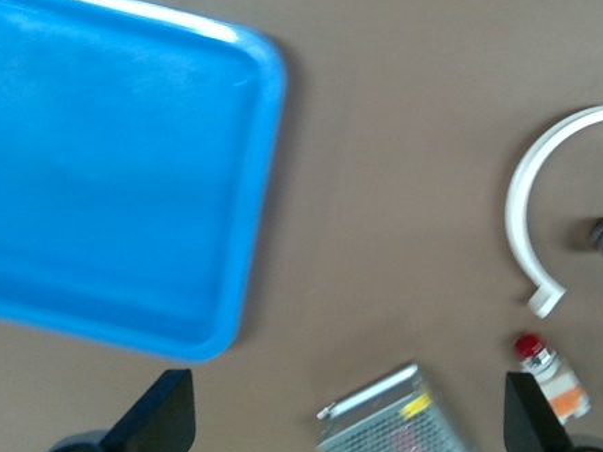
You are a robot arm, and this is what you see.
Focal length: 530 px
Query: Looking at the image, how far left or right of the fingertips is the blue tray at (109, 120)? Report lengths in meters. Use a full sentence.
Result: To line the gripper up with the blue tray, it needs to move 0.201 meters left.
Query: How far forward along the gripper's axis does the blue tray sit relative to the gripper's fingertips? Report lengths in meters. Use a full sentence.
Result: Measured along the approach axis, the fingertips are short of the blue tray by 0.252 meters.
Query: Does pointing the jaws straight at the blue tray require an upward or a downward shift in the gripper camera image? Use a full sentence.
Result: In the wrist camera frame, the gripper points at the blue tray by going up.
